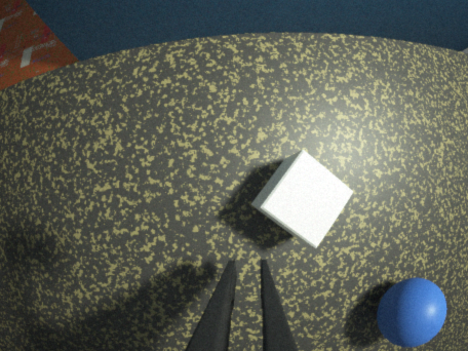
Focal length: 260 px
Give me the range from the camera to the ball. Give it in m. 0.154
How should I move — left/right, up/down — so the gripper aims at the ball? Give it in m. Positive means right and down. 0.127, 0.054
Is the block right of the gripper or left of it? right
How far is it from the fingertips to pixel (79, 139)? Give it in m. 0.172
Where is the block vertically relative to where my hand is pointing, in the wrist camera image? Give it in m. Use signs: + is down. -0.037
